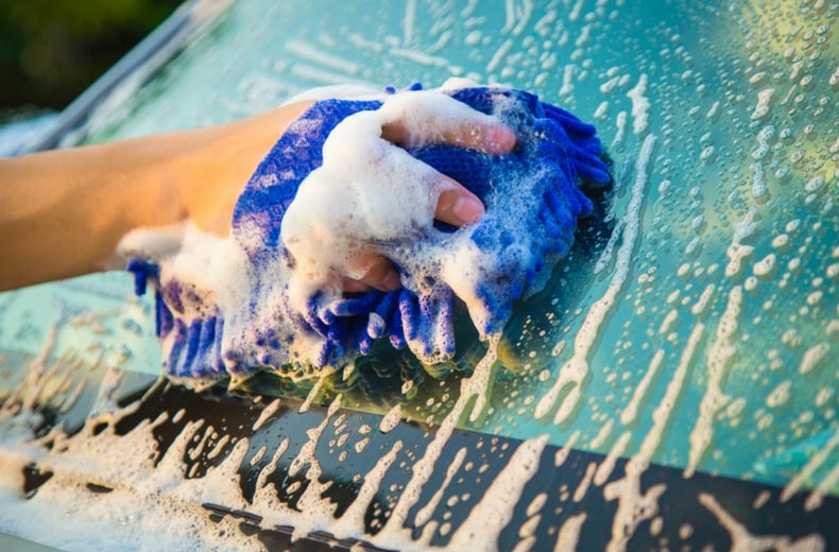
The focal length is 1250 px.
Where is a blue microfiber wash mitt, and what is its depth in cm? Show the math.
Pixel: (421, 252)
Edge pixels: (161, 337), (603, 162)
Size in pixels = √((603 − 161)² + (337 − 162)²) = 475 px
Physical size ≈ 22.0 cm
Depth = focal length × physical size / size in pixels = 1250 × 22.0 / 475 = 57.9 cm
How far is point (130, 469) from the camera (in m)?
0.598
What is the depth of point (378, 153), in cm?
56.1
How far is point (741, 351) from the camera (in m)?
0.504
